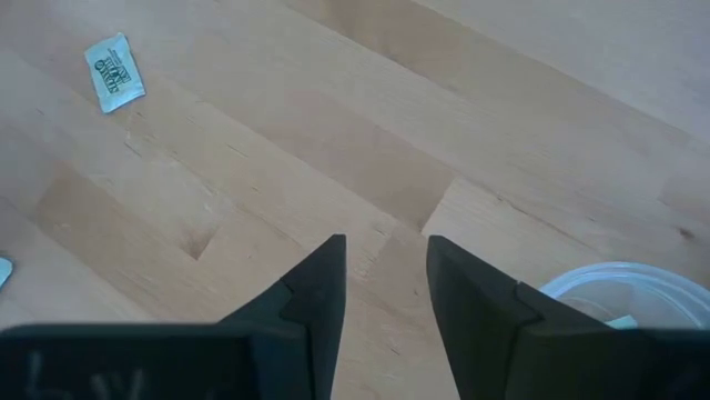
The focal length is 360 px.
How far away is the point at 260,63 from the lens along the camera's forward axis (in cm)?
26.5

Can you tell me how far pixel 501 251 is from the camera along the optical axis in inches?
8.79

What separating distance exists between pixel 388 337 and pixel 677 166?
8.22 inches

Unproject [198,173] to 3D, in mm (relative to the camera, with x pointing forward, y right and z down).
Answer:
(253, -110, -18)

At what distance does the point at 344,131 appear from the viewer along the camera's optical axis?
0.815 ft

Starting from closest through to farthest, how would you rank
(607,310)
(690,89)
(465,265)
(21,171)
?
1. (465,265)
2. (607,310)
3. (690,89)
4. (21,171)

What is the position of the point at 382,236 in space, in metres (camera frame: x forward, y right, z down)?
(0.232, 0.017, 0.023)

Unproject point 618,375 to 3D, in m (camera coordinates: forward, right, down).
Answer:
(0.040, 0.030, 0.020)

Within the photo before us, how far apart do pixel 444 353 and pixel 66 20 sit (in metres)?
0.383

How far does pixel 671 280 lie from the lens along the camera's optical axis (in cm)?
16.5

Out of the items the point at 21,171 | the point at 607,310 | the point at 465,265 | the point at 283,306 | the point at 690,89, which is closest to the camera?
the point at 283,306

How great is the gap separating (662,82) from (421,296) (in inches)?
8.30

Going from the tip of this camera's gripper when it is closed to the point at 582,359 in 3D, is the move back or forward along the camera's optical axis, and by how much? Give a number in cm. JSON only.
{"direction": "back", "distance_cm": 6.4}

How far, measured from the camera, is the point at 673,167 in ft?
0.731

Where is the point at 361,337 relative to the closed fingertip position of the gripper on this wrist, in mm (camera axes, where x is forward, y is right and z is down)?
(111, -7, 66)

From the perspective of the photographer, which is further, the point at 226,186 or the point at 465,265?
the point at 226,186

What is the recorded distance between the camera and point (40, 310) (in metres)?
0.242

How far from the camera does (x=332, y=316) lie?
8.2 cm

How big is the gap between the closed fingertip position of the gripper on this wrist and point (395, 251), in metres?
0.122

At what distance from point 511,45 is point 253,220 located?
215 mm

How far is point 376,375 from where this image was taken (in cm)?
21.5

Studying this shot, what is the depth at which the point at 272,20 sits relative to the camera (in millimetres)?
272

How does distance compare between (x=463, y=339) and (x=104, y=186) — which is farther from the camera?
(x=104, y=186)

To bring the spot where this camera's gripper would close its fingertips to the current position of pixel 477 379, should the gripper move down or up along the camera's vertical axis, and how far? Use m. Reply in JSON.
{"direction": "down", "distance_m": 0.020}

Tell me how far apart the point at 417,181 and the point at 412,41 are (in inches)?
4.05

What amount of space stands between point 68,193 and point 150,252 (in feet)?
0.267
